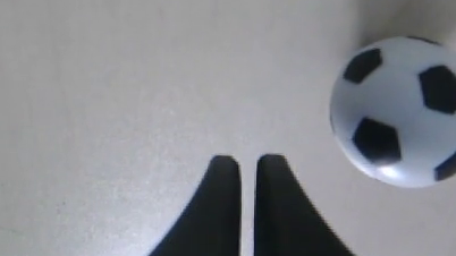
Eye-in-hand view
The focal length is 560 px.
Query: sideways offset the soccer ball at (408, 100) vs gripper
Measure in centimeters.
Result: right: 3.4 cm
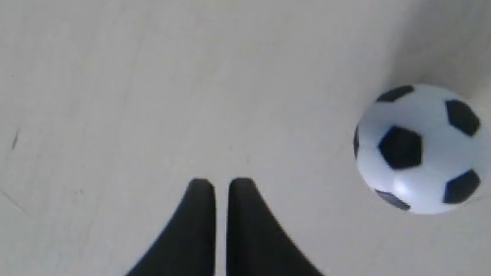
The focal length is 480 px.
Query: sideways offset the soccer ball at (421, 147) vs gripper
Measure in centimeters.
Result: right: 5.0 cm
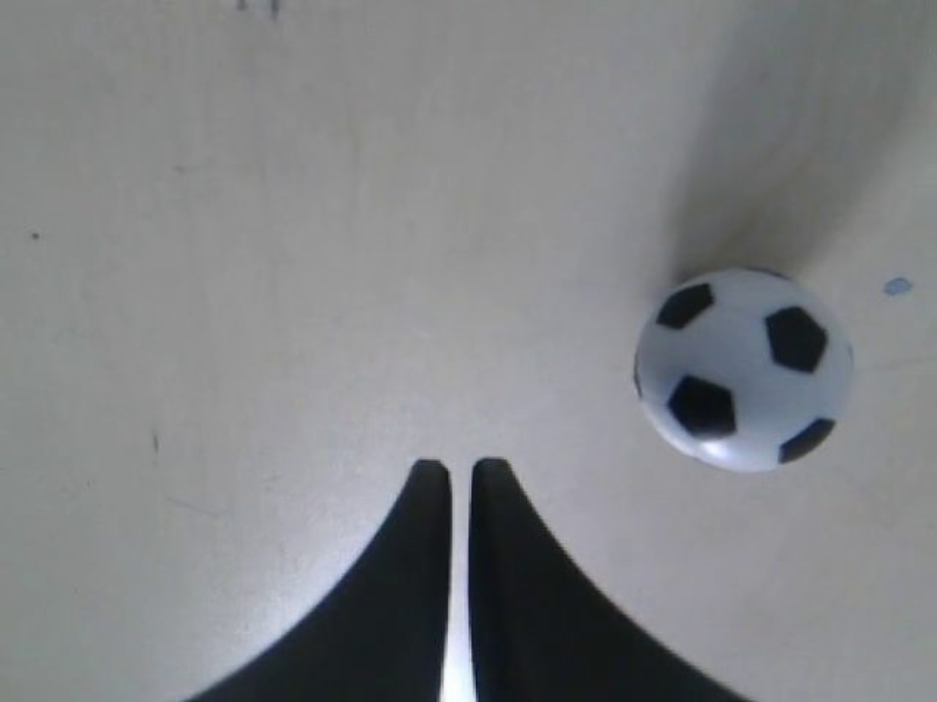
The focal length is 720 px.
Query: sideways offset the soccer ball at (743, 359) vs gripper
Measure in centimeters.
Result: right: 4.4 cm
